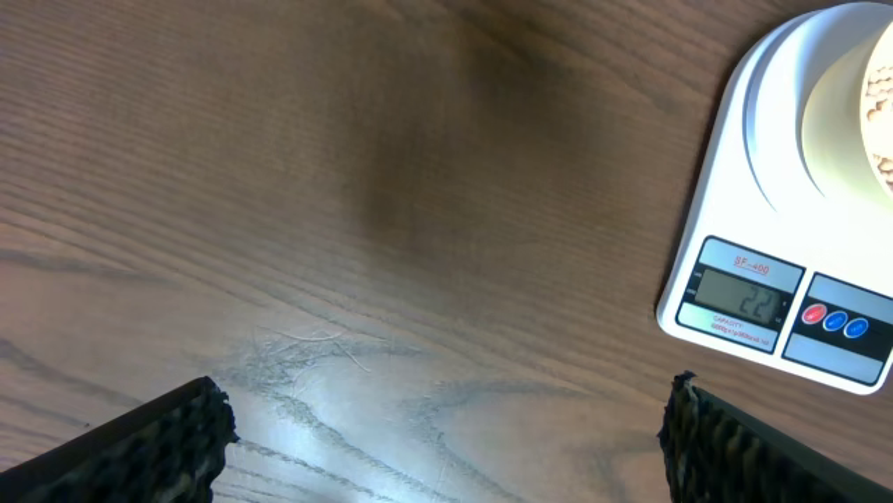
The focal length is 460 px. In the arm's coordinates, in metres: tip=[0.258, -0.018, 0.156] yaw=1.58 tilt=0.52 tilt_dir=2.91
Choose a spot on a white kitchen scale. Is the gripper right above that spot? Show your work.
White kitchen scale: at (779, 288)
Spot straight below the gripper: (410, 324)
Offset right in the image: about 0.215 m
Offset up in the image: about 0.022 m
Image right, in the arm's axes = (cos(yaw), sin(yaw)) = (cos(1.58), sin(1.58)) = (-0.009, 1.000)
Image up, in the arm's axes = (-sin(yaw), cos(yaw)) = (-1.000, -0.009)
Move = offset right * image right + offset up * image up = 0.215 * (-0.009, 1.000) + 0.022 * (-1.000, -0.009) = (-0.024, 0.215) m
Goal = tip + move = (0.258, -0.018) + (-0.024, 0.215) = (0.234, 0.197) m
Length of the move = sqrt((-0.024)^2 + 0.215^2) = 0.216 m
Lined up (within 0.02 m)? 0.216 >= 0.02, so no
